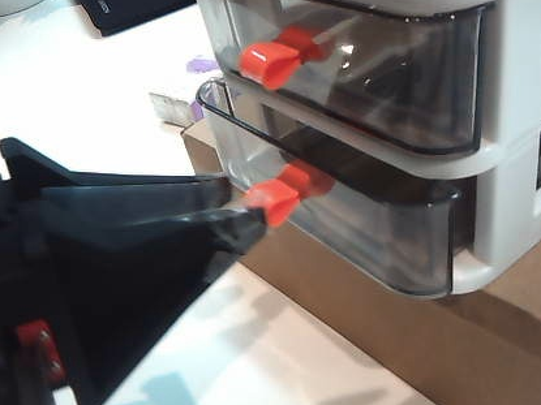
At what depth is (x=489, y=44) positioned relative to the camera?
154mm

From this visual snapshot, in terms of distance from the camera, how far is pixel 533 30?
6.21 inches

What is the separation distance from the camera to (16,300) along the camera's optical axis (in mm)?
151

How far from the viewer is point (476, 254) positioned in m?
0.200

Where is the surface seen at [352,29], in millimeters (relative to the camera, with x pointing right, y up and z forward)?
(23, 49, 171)

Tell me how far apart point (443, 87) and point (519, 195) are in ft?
0.164

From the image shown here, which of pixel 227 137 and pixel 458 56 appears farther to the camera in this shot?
pixel 227 137

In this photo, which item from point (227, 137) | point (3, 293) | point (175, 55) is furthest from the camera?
point (175, 55)

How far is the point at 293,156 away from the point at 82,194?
7.8 cm

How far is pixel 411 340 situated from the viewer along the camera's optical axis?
253 mm

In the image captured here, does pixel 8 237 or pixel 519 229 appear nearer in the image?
pixel 8 237

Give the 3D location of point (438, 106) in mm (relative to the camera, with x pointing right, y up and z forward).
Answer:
(46, 26, 167)

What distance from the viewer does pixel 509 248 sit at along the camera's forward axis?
0.201 meters

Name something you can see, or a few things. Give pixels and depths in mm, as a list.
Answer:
- lowest handle (274, 202): 216 mm

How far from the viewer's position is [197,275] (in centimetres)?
19.5

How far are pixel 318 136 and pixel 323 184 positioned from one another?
1.8 cm

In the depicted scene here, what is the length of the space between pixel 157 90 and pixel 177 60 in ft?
0.408

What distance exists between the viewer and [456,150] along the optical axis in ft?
0.561
